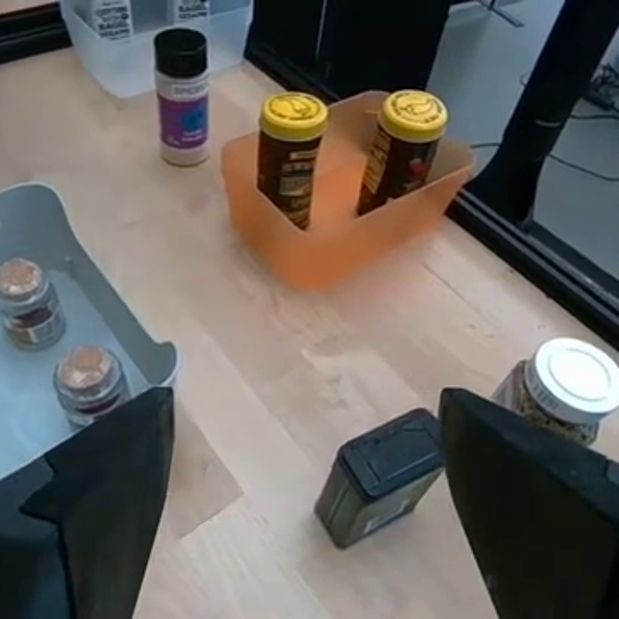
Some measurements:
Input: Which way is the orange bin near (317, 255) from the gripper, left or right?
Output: right
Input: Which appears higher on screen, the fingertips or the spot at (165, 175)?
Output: the spot at (165, 175)
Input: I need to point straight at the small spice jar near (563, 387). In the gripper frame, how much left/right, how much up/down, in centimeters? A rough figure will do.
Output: right by 14 cm, down by 7 cm
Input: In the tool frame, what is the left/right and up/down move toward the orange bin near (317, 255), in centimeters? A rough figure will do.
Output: right by 3 cm, down by 5 cm
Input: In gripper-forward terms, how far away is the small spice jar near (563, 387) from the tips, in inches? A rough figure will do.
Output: approximately 6 in
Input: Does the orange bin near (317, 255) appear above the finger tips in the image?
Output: yes
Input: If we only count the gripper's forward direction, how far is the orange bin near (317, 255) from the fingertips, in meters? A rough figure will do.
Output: approximately 0.30 m
